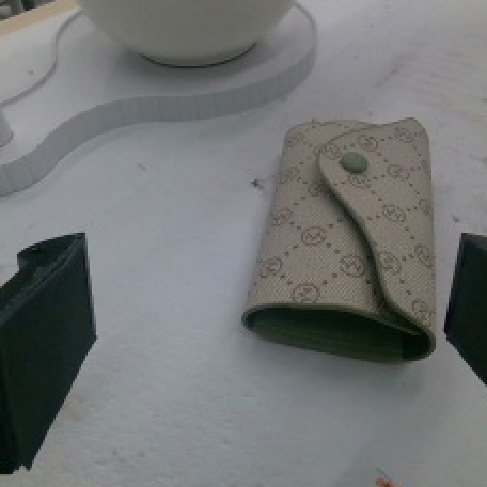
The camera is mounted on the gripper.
The span of the pouch @ x=353, y=244 from edge to edge is 60 mm.
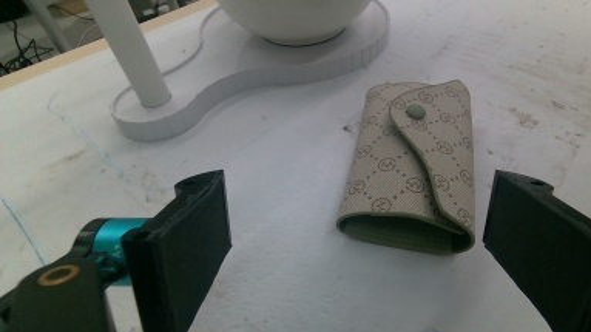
The span of the key pouch @ x=414, y=175 from edge to edge is 59 mm.
